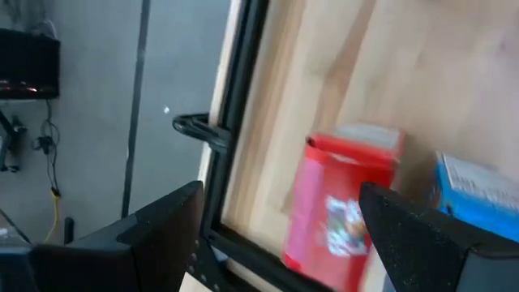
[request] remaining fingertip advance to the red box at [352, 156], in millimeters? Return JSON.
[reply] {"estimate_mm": 8}
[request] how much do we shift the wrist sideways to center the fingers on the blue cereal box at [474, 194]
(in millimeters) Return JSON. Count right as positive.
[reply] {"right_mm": 82}
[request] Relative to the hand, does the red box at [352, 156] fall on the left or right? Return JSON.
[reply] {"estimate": "right"}
